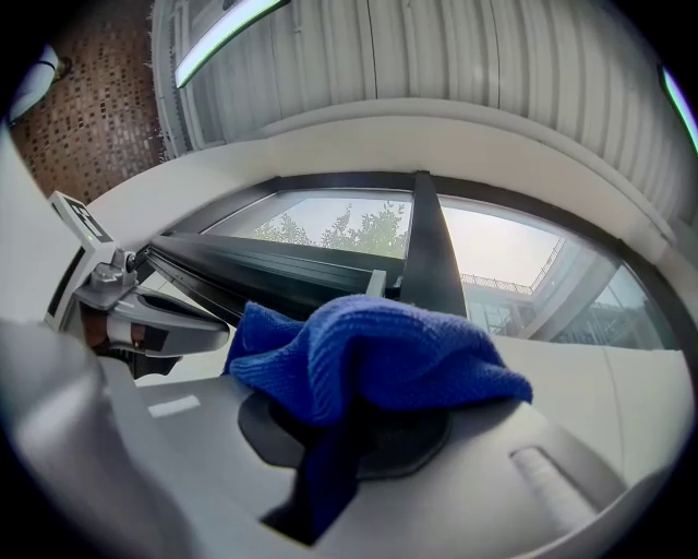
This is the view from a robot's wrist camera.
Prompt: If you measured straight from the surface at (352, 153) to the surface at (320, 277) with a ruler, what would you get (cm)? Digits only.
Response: 92.6

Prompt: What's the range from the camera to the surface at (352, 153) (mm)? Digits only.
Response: 779

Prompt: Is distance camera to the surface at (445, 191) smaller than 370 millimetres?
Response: No.

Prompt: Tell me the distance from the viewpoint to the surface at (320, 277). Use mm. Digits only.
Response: 142

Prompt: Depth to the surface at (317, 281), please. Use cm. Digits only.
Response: 14.1

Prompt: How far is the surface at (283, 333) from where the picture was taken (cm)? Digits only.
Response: 8.7

